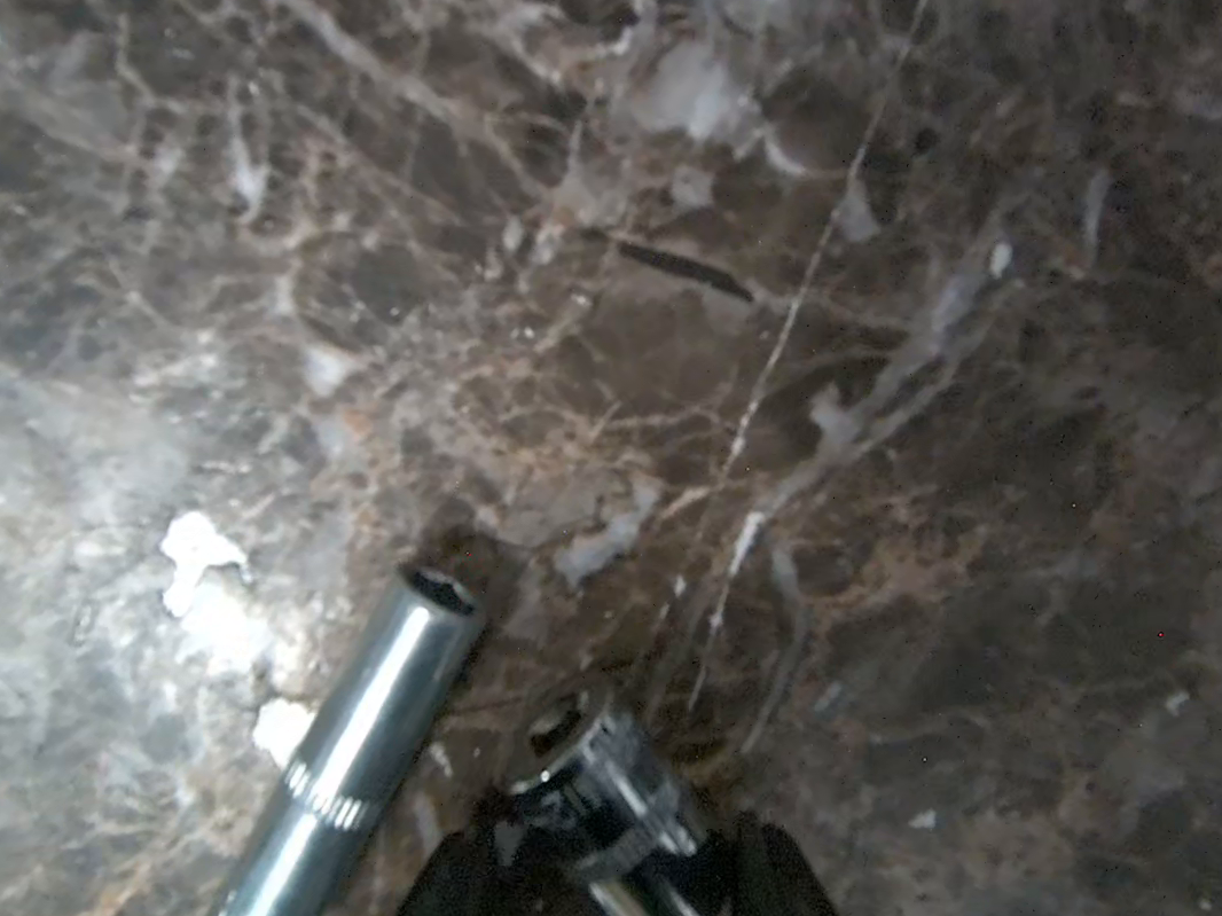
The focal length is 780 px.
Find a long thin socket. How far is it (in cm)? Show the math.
Location: (350, 783)
Edges: (291, 751), (389, 806)
Size in the image = √((389 − 291)² + (806 − 751)²) = 112 px
Actual size ≈ 1.3 cm
Distance = focal length × actual size ÷ size in the image = 780 × 1.3 ÷ 112 = 9.1 cm
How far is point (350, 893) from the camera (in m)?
0.10
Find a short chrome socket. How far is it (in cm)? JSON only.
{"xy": [611, 783], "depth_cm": 9.0}
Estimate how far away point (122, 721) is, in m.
0.09
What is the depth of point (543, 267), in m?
0.09
